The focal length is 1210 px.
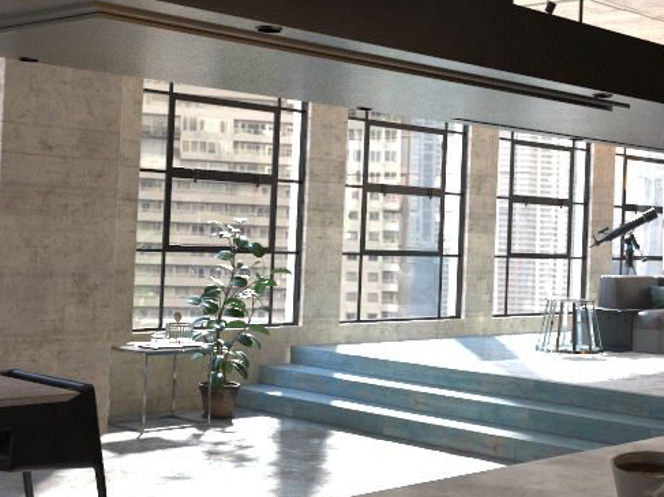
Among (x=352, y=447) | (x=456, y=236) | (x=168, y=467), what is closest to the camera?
(x=168, y=467)

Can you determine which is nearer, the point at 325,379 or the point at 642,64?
the point at 642,64

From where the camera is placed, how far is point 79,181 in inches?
330

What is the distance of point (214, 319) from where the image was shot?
10085 millimetres

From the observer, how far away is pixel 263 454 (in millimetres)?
7979

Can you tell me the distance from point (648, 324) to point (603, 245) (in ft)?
10.2

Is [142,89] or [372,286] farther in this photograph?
[372,286]

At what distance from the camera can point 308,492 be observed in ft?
22.6

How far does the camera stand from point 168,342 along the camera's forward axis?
29.5 ft

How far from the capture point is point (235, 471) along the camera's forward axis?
7384 mm

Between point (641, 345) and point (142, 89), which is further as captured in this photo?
point (641, 345)

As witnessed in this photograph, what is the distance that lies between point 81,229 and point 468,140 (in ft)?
16.5

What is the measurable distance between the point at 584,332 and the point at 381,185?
2400mm

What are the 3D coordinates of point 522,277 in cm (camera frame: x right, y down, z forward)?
(207, 31, 1304)

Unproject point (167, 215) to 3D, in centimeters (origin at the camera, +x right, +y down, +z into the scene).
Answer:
(-131, -26, 969)

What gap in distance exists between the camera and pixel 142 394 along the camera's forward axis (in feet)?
31.3

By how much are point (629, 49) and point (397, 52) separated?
492 mm

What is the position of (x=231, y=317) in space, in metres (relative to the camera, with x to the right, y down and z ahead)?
(-0.84, 0.58, 10.21)

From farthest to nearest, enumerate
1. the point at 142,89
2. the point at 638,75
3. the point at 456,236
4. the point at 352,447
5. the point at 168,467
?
1. the point at 456,236
2. the point at 142,89
3. the point at 352,447
4. the point at 168,467
5. the point at 638,75

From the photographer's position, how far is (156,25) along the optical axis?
4.19 feet

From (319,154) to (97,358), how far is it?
3110mm

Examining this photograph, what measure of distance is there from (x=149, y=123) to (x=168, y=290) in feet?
4.40

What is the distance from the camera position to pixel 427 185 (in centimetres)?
1188
